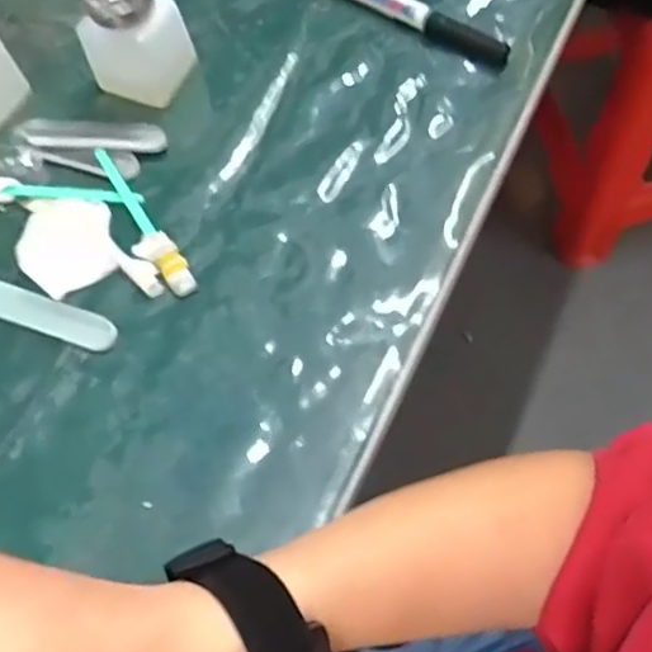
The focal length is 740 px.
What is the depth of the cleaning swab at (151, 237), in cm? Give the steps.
Edges: (94, 153), (195, 290)
True span ≈ 10.5 cm
Span in pixels = √((195 - 94)² + (290 - 153)²) = 170 px
Distance from the camera = focal length × true span / span in pixels = 740 × 10.5 / 170 = 45.7 cm
